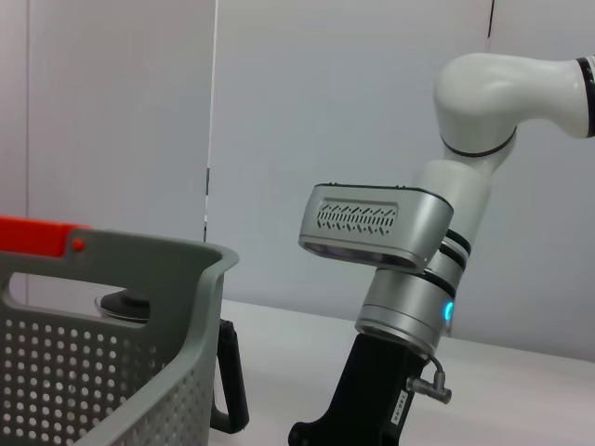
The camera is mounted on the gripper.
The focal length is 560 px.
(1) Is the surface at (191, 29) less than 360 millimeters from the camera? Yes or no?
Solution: no
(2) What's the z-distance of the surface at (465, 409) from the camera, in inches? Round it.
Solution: 23 inches
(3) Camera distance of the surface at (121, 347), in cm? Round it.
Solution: 38 centimeters
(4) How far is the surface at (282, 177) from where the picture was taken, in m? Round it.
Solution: 0.84 meters
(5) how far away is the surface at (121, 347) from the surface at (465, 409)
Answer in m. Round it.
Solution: 0.36 meters
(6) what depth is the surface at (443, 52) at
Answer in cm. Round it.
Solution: 77 centimeters
